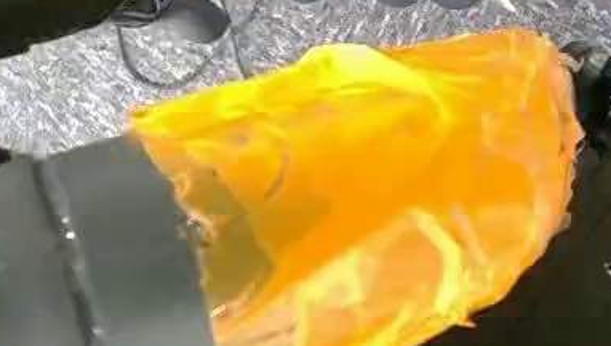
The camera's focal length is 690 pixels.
i need the depth for the spot at [351, 34]

Around 623 mm

What distance is the spot at [571, 263] from the camera at?

Around 146 mm

Depth of the spot at [549, 340] from the viewer?

Around 132 mm

Can you tell me whether the spot at [96, 100] or the spot at [354, 16] is closer to the camera?

The spot at [354, 16]

distance the spot at [351, 34] and the spot at [571, 263]

Around 498 mm

Which sits in front relative to the camera, the spot at [512, 2] or the spot at [143, 69]?

The spot at [512, 2]

Checking: how far is the spot at [512, 2] from the spot at [354, 16]?

Around 141 mm

